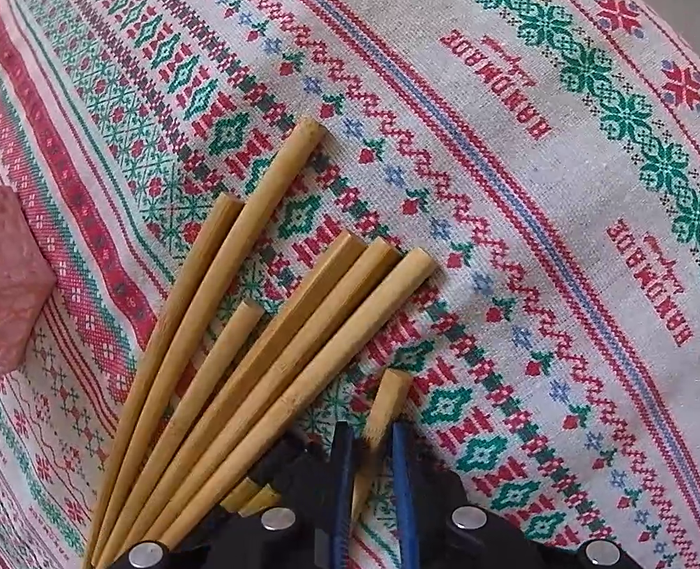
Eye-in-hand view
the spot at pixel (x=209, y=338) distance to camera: 13.6 cm
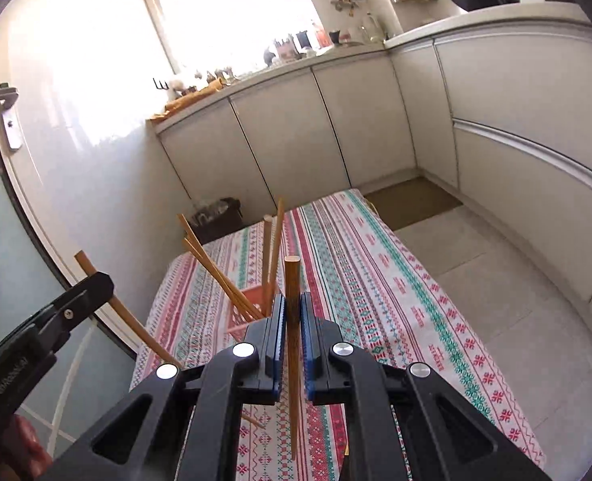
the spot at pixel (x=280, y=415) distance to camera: 26.7 cm
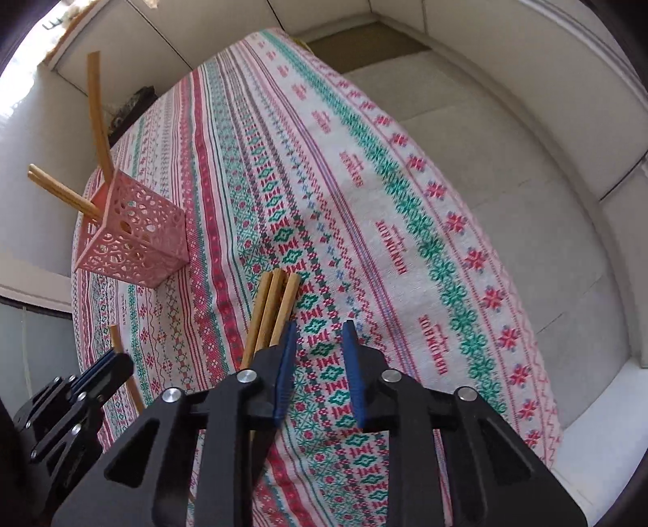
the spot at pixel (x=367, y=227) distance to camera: 17.6 cm
